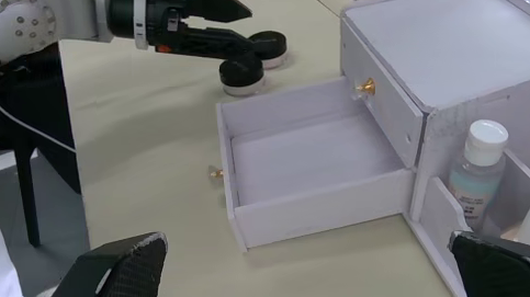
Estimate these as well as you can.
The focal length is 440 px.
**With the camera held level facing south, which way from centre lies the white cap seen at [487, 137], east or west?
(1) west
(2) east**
(1) west

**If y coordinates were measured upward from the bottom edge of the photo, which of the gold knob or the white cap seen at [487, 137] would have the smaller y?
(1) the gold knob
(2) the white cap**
(2) the white cap

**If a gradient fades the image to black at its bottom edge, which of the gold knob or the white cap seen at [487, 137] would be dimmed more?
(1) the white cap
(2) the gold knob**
(1) the white cap

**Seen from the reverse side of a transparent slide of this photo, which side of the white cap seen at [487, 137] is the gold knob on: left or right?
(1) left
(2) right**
(2) right

